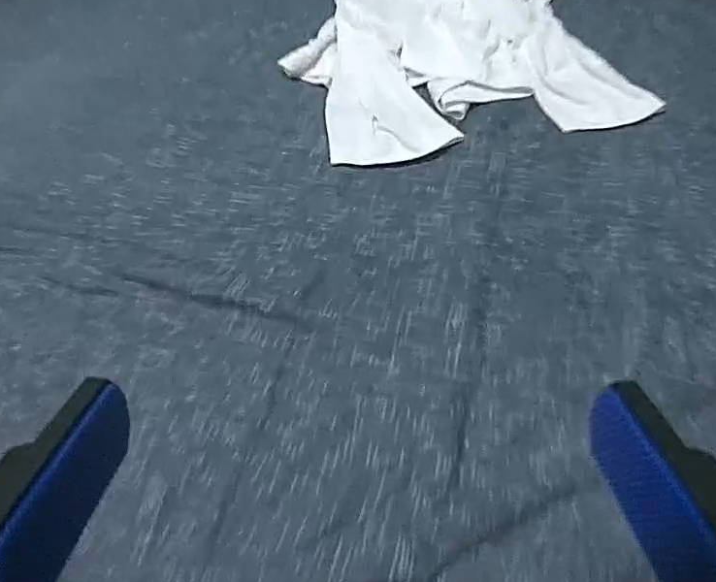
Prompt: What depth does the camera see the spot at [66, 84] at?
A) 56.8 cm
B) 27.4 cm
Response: A)

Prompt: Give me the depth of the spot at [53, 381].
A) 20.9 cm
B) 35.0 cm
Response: B)

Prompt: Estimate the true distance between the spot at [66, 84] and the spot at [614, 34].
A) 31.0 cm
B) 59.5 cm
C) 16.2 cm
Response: B)

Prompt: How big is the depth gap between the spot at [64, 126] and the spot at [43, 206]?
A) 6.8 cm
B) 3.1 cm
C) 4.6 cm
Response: A)

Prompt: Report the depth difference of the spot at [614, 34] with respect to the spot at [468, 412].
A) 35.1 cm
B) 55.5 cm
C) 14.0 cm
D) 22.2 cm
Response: D)

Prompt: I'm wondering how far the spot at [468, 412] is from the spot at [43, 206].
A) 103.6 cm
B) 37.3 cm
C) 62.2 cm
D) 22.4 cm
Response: B)

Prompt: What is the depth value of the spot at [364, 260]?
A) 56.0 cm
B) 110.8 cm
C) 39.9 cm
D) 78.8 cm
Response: C)

